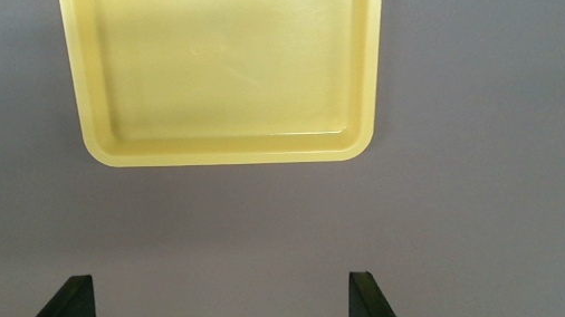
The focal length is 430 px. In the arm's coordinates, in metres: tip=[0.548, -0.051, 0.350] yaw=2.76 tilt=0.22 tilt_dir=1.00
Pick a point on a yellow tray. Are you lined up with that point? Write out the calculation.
Yellow tray: at (223, 32)
Where the gripper would land: (250, 76)
Error right in the image ~ -0.028 m
Error up in the image ~ 0.049 m
Image right, in the arm's axes = (cos(yaw), sin(yaw)) = (cos(2.76), sin(2.76)) = (-0.928, 0.372)
Image up, in the arm's axes = (-sin(yaw), cos(yaw)) = (-0.372, -0.928)
Move = error right * image right + error up * image up = -0.028 * (-0.928, 0.372) + 0.049 * (-0.372, -0.928) = (0.008, -0.056) m
Target = tip + move = (0.548, -0.051) + (0.008, -0.056) = (0.556, -0.107) m
Length of the move = sqrt(0.008**2 + (-0.056)**2) = 0.057 m
Lined up (within 0.02 m)? 0.057 >= 0.02, so no
